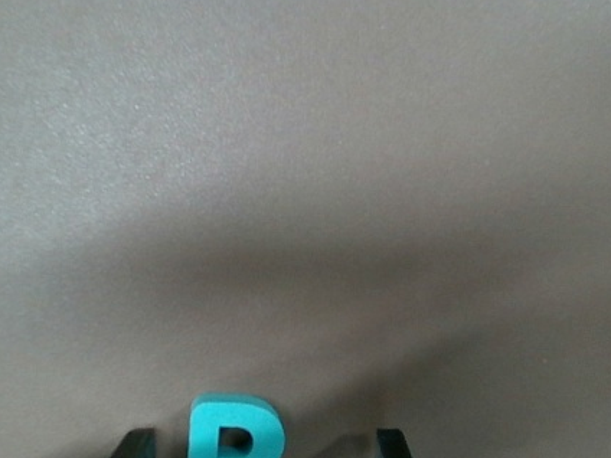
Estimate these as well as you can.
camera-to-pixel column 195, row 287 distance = 15.0 cm
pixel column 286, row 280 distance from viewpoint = 15.3 cm
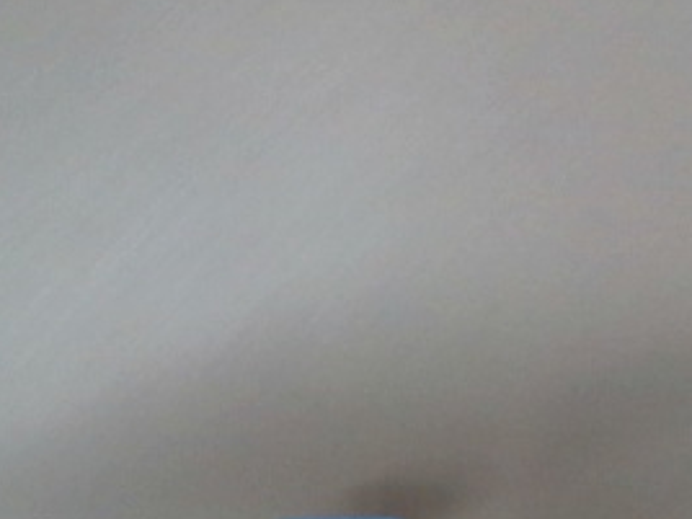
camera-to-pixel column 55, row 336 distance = 21.7 cm
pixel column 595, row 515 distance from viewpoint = 22.2 cm
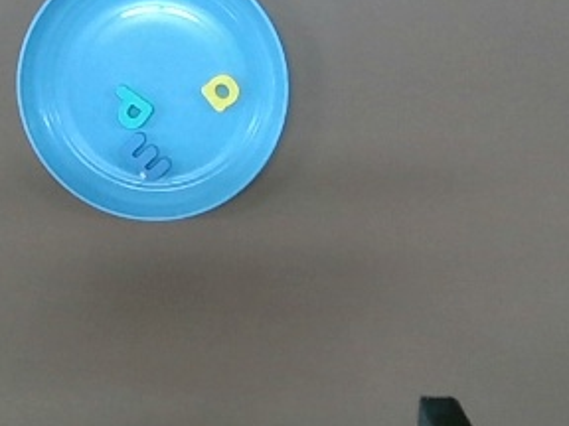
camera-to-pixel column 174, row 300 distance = 61.8 cm
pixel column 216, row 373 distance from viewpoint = 63.8 cm
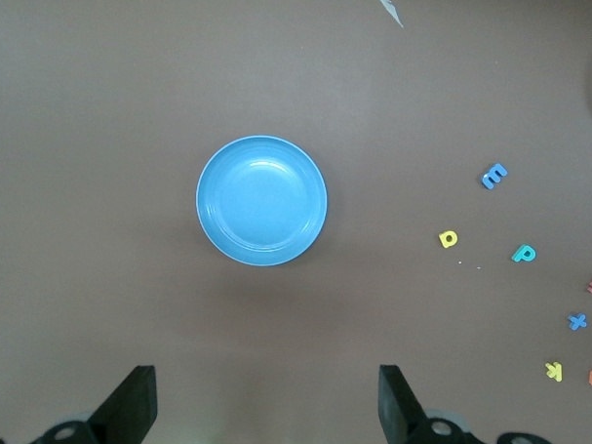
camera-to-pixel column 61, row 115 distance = 57.2 cm
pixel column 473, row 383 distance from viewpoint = 64.6 cm
